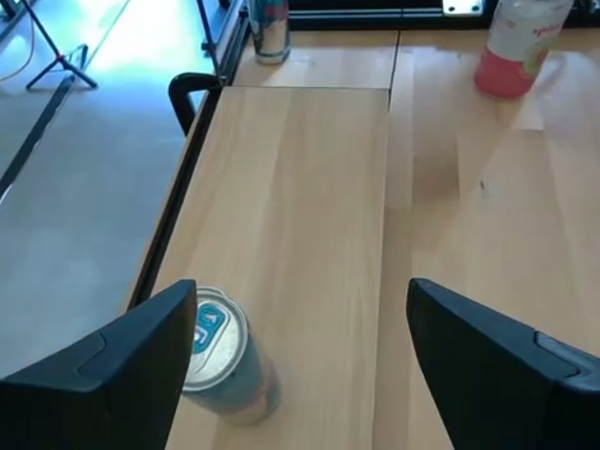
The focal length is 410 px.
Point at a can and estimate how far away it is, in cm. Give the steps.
Position in the image: (531, 13)
Edges: (491, 26), (548, 49)
Apparent span = √((548 - 491)² + (49 - 26)²) = 61 px
Actual span ≈ 6.2 cm
Distance from the camera = focal length × actual span / apparent span = 410 × 6.2 / 61 = 41.7 cm
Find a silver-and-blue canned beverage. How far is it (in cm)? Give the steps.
Position in the image: (273, 26)
Edges: (251, 27), (287, 25)
Apparent span = √((287 - 251)² + (27 - 25)²) = 36 px
Actual span ≈ 4.8 cm
Distance from the camera = focal length × actual span / apparent span = 410 × 4.8 / 36 = 54.7 cm
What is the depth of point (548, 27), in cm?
41.0
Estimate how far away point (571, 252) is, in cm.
37.9
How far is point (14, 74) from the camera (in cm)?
216.9
